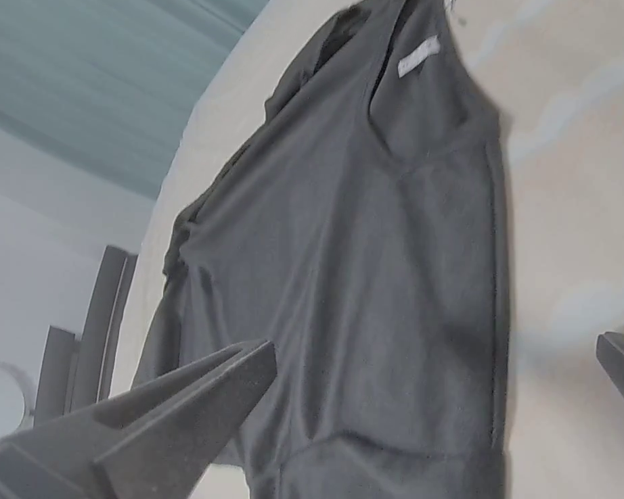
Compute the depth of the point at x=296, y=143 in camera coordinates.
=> Somewhere near 33.2 cm.
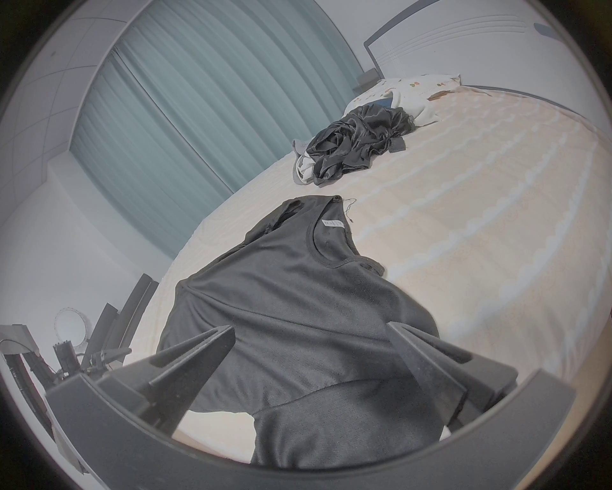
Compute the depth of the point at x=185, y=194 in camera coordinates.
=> Somewhere near 158.2 cm.
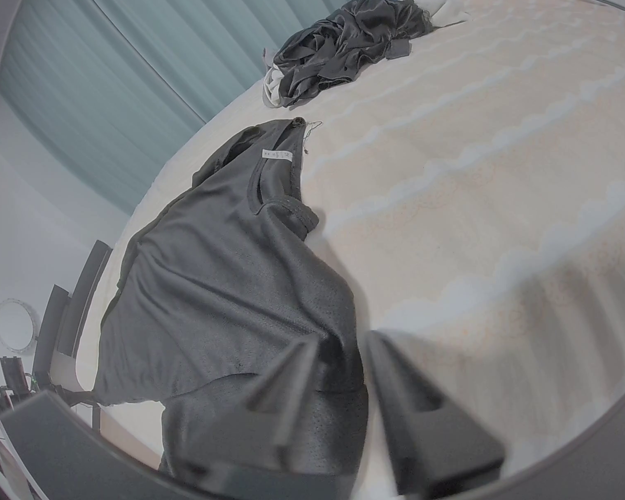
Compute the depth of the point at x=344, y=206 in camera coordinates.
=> Somewhere near 15.1 cm.
